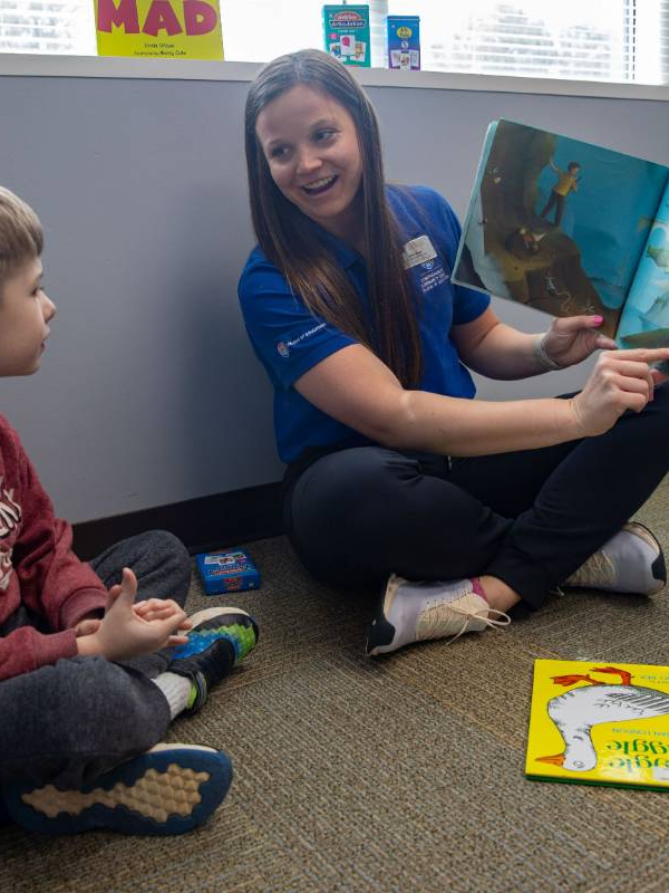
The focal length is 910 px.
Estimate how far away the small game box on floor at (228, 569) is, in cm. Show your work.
Edges: (199, 579), (259, 570)
True size ≈ 9.6 cm
Size in pixels = √((259 − 199)² + (579 − 570)²) = 61 px
Depth = focal length × true size ÷ size in pixels = 910 × 9.6 ÷ 61 = 143.2 cm
